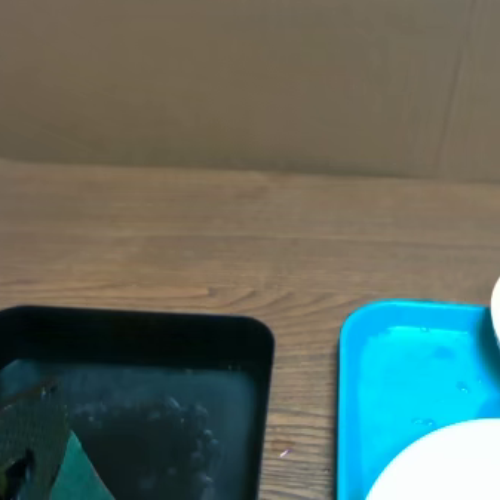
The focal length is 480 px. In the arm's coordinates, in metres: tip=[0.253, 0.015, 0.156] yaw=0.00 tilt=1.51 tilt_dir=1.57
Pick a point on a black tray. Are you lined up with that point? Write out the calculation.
Black tray: pixel (147, 368)
Spot straight below the gripper: below the picture
Error right in the picture ≈ -0.094 m
Error up in the picture ≈ 0.167 m
Picture right, in the arm's axes = (cos(yaw), sin(yaw)) = (cos(0.00), sin(0.00)) = (1.000, 0.000)
Picture up, in the arm's axes = (-sin(yaw), cos(yaw)) = (0.000, 1.000)
Move = error right · picture right + error up · picture up = -0.094 · (1.000, 0.000) + 0.167 · (0.000, 1.000) = (-0.094, 0.167) m
Target = tip + move = (0.253, 0.015) + (-0.094, 0.167) = (0.159, 0.182) m
Distance to move = √((-0.094)² + 0.167²) = 0.192 m
Lined up (within 0.02 m)? 0.192 ≥ 0.02, so no
